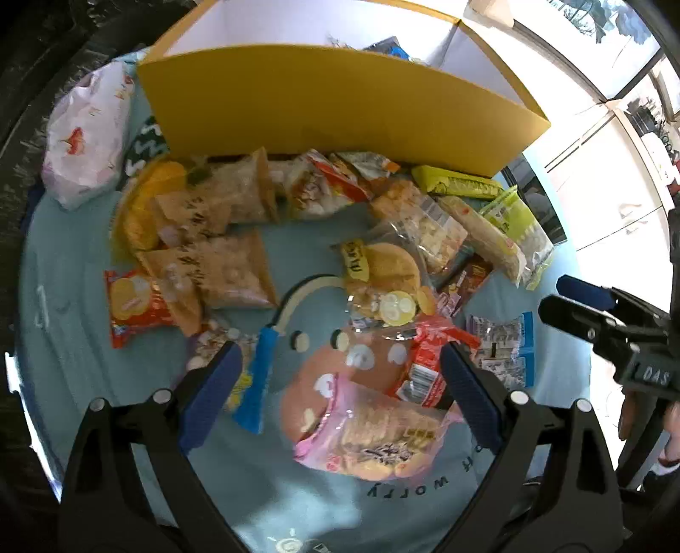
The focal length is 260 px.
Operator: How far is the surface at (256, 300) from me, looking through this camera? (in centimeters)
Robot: 16.8cm
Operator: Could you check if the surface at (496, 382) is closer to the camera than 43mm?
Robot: no
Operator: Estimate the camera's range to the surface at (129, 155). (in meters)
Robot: 0.182m
